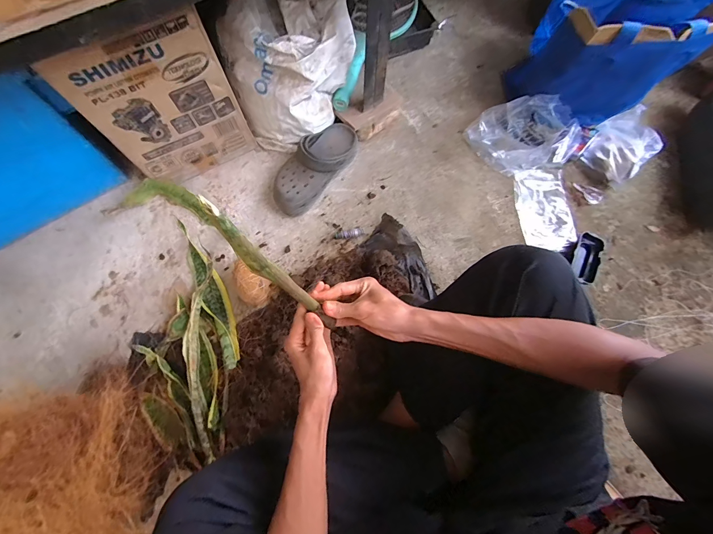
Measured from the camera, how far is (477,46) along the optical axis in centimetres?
100.7

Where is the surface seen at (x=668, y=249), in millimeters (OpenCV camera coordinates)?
(665, -37, 695)

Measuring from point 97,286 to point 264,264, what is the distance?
585 millimetres

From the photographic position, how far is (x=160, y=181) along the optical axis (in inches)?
27.66

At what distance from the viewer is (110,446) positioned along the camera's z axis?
1.662ft

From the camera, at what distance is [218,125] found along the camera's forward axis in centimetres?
66.0

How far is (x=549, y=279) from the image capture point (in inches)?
17.26

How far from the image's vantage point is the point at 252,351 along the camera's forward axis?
0.616m

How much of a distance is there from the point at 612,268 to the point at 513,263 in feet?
1.296

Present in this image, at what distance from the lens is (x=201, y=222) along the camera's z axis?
2.323ft

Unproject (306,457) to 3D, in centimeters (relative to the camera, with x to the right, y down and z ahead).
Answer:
(-5.9, 22.2, 38.0)

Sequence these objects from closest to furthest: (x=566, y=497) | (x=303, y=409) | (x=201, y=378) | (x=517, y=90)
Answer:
(x=303, y=409) → (x=566, y=497) → (x=201, y=378) → (x=517, y=90)

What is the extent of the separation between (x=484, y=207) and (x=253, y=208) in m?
0.511

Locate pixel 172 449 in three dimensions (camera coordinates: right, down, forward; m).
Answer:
(-0.325, 0.322, 0.575)

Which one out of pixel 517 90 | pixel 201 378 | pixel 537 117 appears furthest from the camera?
pixel 517 90

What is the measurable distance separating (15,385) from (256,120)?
0.698 metres

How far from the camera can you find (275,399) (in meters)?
0.596

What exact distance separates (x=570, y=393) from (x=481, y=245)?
349mm

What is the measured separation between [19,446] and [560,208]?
3.347ft

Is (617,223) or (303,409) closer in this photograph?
(303,409)

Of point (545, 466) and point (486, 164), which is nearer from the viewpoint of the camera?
point (545, 466)

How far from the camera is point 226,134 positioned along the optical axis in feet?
2.262

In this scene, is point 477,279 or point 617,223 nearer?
point 477,279
